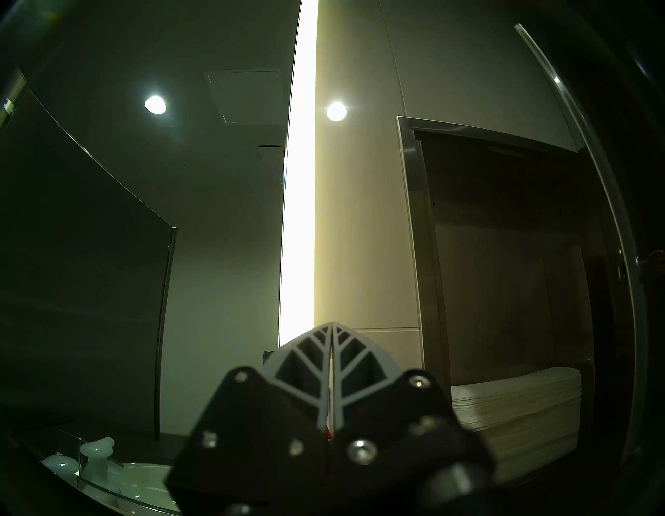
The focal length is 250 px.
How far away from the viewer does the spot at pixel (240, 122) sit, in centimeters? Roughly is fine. Close to 177 cm.
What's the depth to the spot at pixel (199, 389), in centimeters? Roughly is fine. Roughly 133 cm.
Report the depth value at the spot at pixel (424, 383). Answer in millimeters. 76 mm from the camera.
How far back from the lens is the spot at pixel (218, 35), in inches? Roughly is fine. It's roughly 52 in from the lens.
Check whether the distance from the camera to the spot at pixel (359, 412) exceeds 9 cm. No.
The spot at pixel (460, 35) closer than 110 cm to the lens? Yes.
